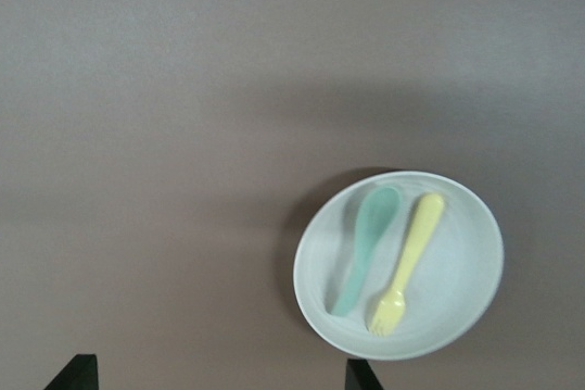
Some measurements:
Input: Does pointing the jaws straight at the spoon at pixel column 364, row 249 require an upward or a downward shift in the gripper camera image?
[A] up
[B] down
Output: [A] up
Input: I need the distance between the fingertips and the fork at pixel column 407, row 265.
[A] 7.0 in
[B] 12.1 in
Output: [B] 12.1 in
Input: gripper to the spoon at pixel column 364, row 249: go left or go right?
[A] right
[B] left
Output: [A] right
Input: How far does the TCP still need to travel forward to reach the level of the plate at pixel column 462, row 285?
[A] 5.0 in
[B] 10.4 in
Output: [B] 10.4 in
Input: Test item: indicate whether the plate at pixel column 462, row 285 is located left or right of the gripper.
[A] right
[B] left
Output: [A] right
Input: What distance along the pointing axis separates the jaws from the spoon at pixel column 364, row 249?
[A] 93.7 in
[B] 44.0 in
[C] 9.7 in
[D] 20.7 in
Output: [C] 9.7 in
